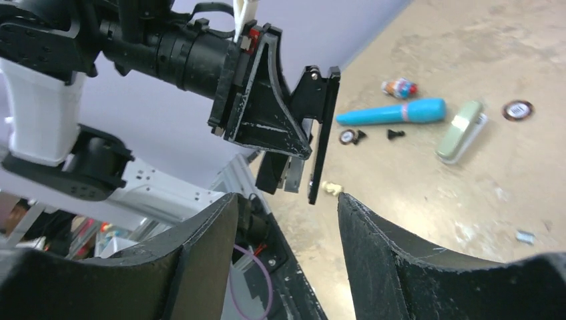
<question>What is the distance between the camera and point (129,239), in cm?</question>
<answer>Approximately 106.8 centimeters.</answer>
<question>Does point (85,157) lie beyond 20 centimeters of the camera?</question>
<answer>Yes.</answer>
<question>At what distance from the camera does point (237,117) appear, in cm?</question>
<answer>Approximately 25.6 centimeters.</answer>
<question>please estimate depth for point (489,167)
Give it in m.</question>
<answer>Approximately 0.458 meters.</answer>
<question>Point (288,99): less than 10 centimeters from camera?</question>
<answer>No.</answer>
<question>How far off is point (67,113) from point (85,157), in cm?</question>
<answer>Approximately 11.5 centimeters.</answer>
